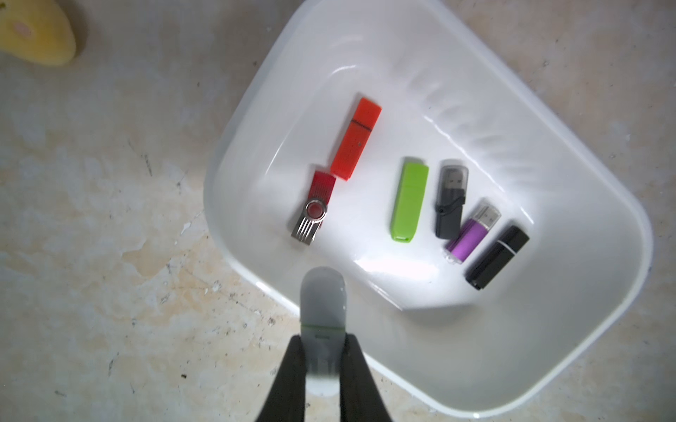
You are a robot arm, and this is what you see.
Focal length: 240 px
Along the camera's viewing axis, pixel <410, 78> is 17.5 cm out.
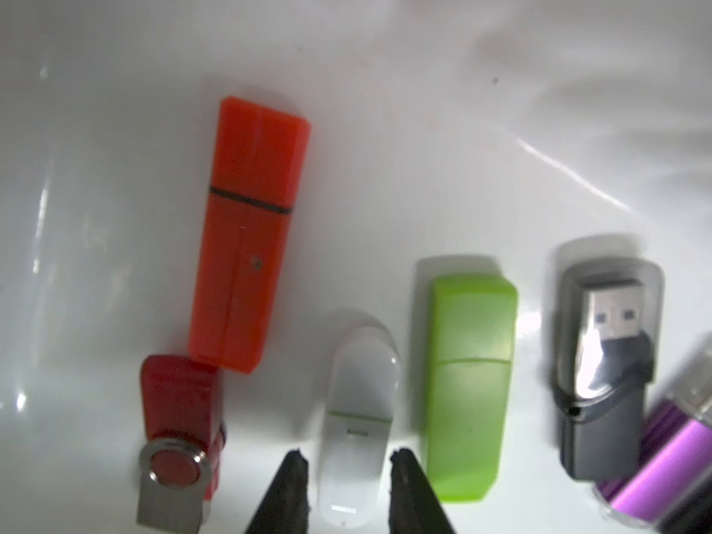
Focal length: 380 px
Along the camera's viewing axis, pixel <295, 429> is 11.0 cm out.
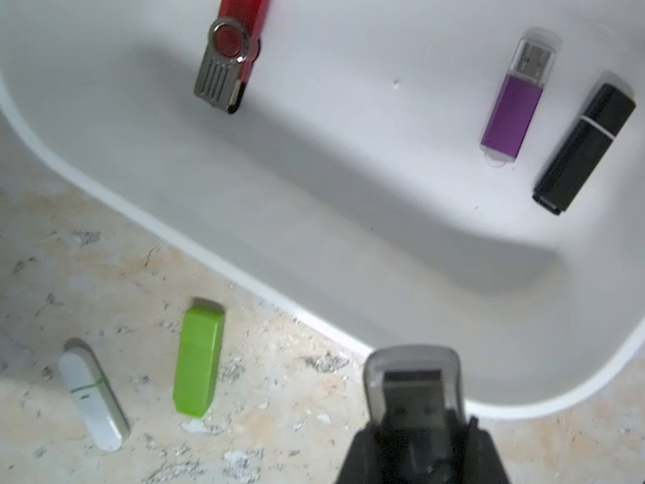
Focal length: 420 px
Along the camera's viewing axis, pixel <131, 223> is 24.3 cm out.
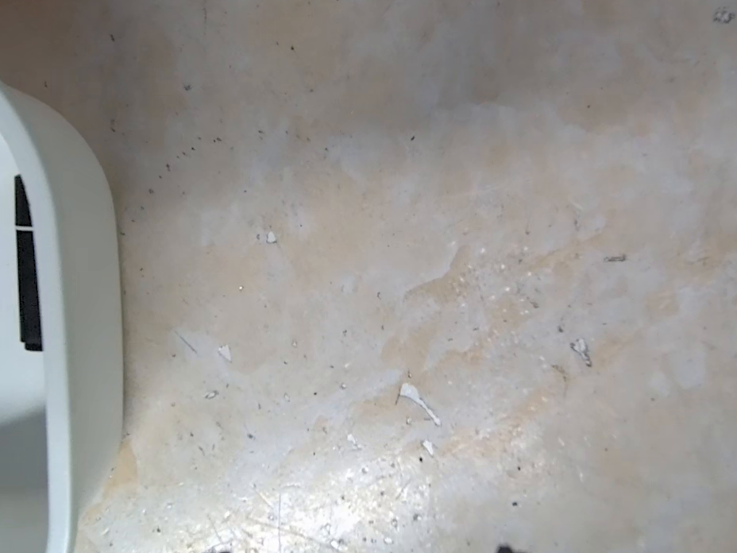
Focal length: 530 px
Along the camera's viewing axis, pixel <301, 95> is 18.6 cm out.
